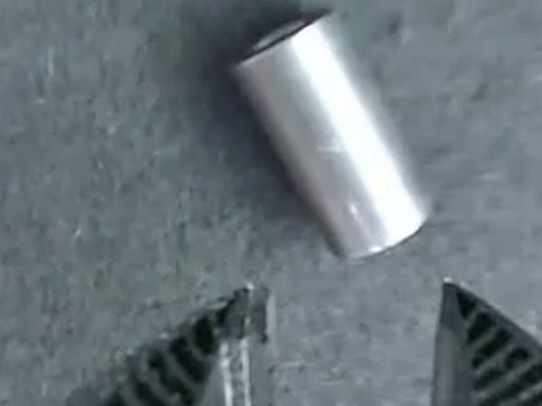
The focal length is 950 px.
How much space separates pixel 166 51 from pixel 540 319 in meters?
0.09

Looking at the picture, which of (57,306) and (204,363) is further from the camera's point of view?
(57,306)

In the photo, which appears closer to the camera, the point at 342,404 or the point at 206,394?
the point at 206,394

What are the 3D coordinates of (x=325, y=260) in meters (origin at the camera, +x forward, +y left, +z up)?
(0.185, -0.011, -0.011)

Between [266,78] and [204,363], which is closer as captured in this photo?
[204,363]

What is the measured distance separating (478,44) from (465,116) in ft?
0.04

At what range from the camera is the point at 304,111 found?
6.53 inches

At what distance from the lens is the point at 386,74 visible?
17.6 cm

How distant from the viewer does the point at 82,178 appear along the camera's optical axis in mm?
175

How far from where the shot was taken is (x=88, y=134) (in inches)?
6.81

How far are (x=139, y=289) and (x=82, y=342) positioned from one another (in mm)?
15

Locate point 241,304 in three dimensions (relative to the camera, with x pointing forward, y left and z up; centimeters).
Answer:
(12.6, 0.4, -1.3)

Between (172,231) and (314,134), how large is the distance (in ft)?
0.11

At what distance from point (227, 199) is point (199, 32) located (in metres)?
0.03

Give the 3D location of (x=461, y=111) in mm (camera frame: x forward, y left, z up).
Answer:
(180, -37, 17)

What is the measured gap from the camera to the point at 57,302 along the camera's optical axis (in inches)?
7.12

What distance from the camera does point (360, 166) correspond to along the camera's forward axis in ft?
0.56

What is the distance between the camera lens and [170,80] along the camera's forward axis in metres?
0.17

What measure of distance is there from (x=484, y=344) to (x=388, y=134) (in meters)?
0.07

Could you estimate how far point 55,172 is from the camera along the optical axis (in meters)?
0.17

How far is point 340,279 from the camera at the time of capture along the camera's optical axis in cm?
18.7
